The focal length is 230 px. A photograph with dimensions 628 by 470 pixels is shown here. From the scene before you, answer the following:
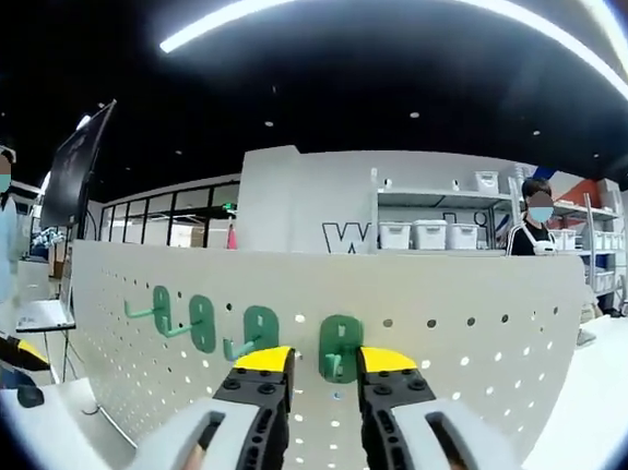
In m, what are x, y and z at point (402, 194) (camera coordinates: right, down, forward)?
(0.834, -0.385, 2.053)

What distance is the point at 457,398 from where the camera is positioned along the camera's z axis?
99 millimetres

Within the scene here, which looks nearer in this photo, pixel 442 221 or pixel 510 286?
pixel 510 286

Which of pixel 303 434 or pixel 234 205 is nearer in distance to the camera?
pixel 303 434

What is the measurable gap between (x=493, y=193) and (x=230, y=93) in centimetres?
287.3

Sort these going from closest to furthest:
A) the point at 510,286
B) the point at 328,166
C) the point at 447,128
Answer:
the point at 510,286 → the point at 447,128 → the point at 328,166

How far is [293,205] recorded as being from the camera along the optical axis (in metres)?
2.791

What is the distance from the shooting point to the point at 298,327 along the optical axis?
132mm

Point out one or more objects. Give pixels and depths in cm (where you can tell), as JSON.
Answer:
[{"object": "standing person", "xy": [535, 232]}, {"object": "white pegboard mounting plate", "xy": [484, 322], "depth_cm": 10.3}, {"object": "dark monitor", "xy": [76, 169]}]

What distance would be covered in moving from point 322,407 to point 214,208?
4038mm

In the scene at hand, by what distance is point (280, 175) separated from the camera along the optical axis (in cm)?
279.5

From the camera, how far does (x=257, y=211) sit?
2.769 metres

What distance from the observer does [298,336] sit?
0.429 ft

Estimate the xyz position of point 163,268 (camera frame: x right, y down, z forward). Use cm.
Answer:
(-13.0, 2.8, 16.7)

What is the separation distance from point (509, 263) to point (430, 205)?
250.0 cm

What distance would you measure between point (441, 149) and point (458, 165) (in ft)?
0.996

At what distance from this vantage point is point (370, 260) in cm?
12.7

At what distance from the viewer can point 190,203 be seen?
152.92 inches
